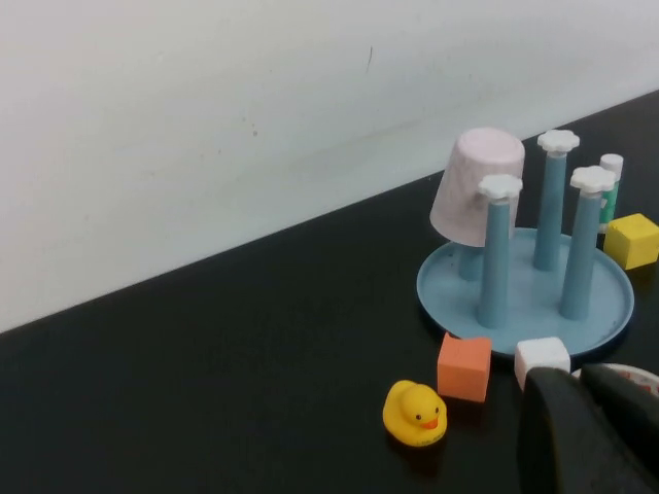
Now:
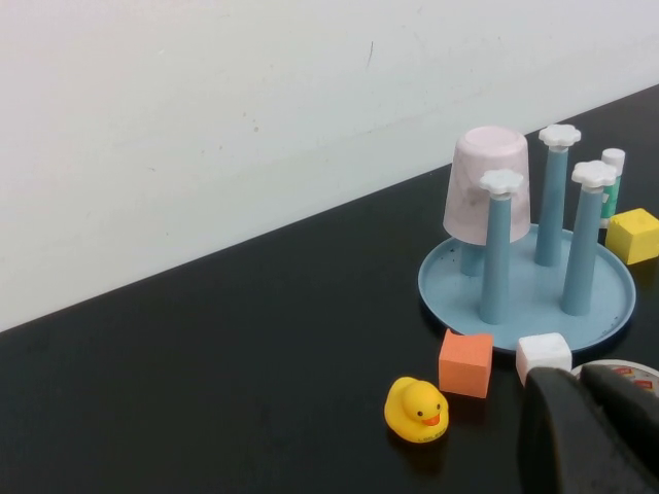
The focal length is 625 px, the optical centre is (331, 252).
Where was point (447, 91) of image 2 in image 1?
[446, 96]
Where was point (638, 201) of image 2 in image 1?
[637, 206]
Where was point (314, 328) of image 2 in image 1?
[312, 332]
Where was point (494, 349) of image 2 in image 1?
[493, 353]
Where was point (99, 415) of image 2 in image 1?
[96, 418]
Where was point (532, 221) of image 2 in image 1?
[531, 226]
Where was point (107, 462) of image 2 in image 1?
[104, 465]
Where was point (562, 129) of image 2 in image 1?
[561, 134]
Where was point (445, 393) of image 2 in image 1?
[443, 397]
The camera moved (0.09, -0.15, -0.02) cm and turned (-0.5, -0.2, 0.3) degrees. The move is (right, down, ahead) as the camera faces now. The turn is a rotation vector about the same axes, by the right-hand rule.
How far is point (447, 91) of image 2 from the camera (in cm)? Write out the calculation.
Match in image 1: (446, 96)
Lens distortion: small
Without the rotation = (446, 96) rotated by (0.5, 0.2, -0.3) degrees = (448, 89)
Disparity in y = 89 − 91 = -2 px, too small to triangulate
Depth ≈ 71.2 cm
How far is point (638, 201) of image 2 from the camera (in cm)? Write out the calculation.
Match in image 1: (637, 206)
Lens distortion: small
Without the rotation = (637, 206) rotated by (0.5, 0.2, -0.3) degrees = (640, 199)
Disparity in x = 640 − 638 = 2 px, too small to triangulate
Depth ≈ 64.6 cm
